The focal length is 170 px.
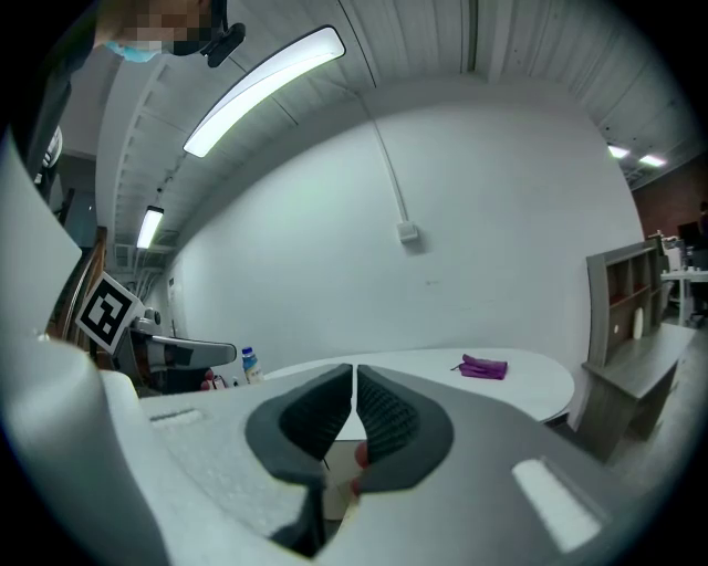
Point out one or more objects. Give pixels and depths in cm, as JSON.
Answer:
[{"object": "table", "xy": [434, 364], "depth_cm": 61.2}]

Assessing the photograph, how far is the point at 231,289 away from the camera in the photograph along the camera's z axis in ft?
4.341

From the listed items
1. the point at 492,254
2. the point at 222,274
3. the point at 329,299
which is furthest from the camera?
the point at 222,274

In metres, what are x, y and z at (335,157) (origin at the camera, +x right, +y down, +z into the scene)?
(-0.128, -0.831, 0.962)

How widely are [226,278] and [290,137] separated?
140.2cm

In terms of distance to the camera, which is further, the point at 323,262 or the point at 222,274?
the point at 222,274

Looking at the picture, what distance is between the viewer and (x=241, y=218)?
1.289 metres

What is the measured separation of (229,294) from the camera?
4.396ft

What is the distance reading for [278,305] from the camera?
1116 millimetres

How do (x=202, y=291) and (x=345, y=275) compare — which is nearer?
(x=345, y=275)

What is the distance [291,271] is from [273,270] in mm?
171

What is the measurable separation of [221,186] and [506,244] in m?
2.587

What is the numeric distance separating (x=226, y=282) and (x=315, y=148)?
139.8cm

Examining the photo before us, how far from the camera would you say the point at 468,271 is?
715 millimetres

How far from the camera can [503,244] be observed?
0.649 meters

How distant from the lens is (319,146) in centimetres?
101.1

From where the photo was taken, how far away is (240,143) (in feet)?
3.829

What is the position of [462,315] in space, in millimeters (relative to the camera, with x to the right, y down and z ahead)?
(523, 162, 724)
